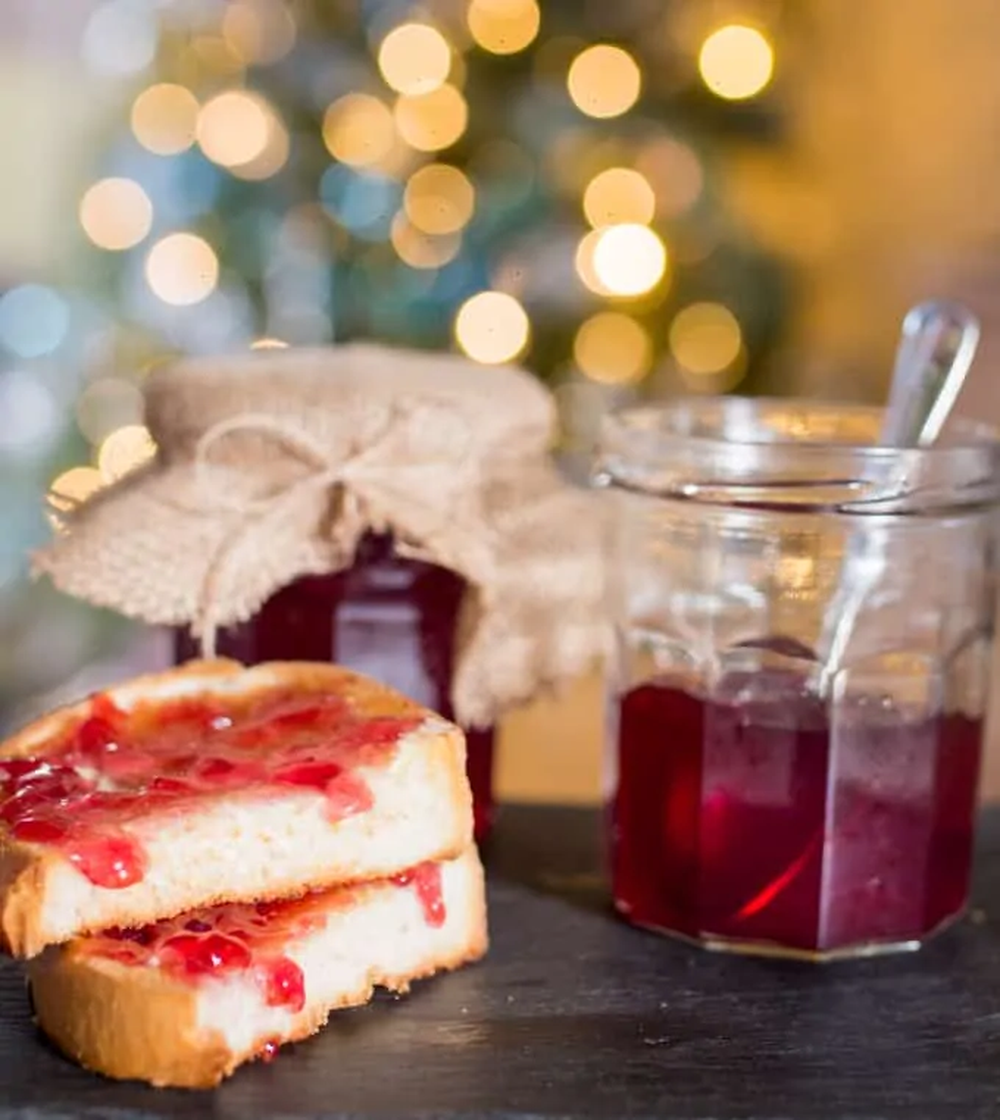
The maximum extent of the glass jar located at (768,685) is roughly 10.3 centimeters.
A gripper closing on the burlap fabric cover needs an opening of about 10.2 centimeters.
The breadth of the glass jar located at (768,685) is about 7.1 centimeters.
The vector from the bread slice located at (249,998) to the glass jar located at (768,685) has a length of 11.8 centimeters.
